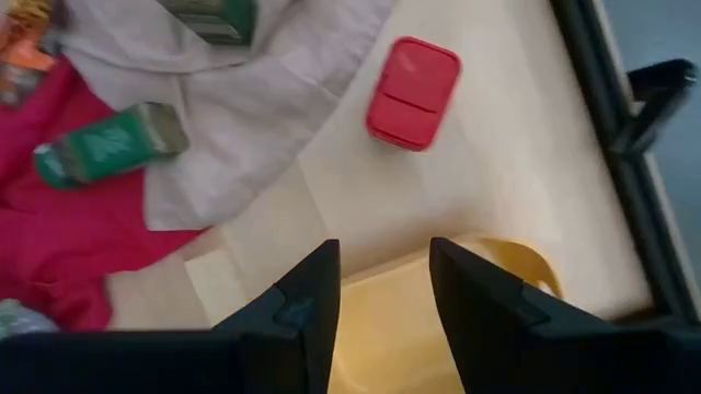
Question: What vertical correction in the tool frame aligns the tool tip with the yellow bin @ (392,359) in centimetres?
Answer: Down: 20.9 cm

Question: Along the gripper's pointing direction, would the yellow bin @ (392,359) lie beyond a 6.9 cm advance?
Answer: Yes

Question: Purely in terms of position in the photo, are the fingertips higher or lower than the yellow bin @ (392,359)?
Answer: Higher

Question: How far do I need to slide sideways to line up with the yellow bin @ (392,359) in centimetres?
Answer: Right: 3.0 cm

